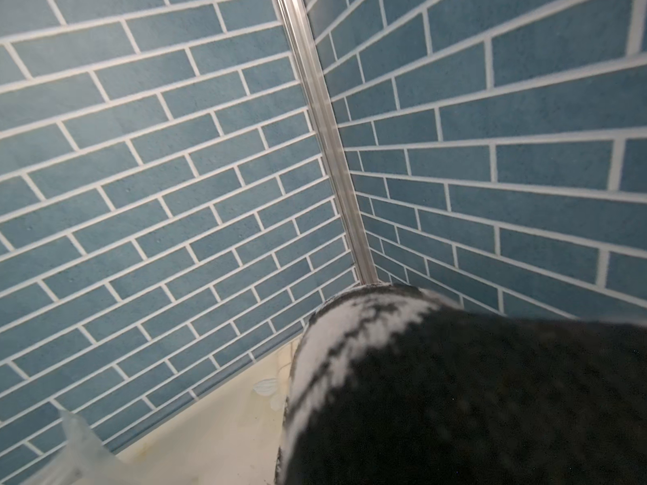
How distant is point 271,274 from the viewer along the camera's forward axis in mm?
537

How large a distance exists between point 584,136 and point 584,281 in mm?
124

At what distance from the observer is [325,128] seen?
0.50 m

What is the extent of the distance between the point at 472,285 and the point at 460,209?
0.11m

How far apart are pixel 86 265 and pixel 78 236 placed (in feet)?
0.14

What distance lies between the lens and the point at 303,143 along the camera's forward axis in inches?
19.49

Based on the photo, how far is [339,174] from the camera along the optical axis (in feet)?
1.75

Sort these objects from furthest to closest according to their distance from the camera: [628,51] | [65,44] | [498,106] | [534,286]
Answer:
1. [65,44]
2. [534,286]
3. [498,106]
4. [628,51]

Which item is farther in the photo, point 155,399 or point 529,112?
point 155,399

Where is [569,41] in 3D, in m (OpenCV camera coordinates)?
(0.173, -0.131, 0.190)

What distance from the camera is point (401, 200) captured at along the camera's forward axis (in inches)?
17.72

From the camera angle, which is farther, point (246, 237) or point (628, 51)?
point (246, 237)

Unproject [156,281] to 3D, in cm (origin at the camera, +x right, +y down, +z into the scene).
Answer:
(-28.0, 6.2, 46.6)

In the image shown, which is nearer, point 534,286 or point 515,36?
point 515,36

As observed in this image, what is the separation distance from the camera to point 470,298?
39.8cm

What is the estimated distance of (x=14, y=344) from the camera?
421 millimetres

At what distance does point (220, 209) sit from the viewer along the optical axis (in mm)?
474

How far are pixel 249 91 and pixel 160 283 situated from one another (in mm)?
331

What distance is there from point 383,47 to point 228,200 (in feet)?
1.04

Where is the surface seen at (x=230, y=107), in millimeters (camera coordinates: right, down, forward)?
(-146, -198, 442)

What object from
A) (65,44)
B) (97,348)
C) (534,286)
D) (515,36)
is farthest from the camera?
(97,348)

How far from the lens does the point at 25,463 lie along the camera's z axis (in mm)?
462

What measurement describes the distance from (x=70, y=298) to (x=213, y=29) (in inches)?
17.17
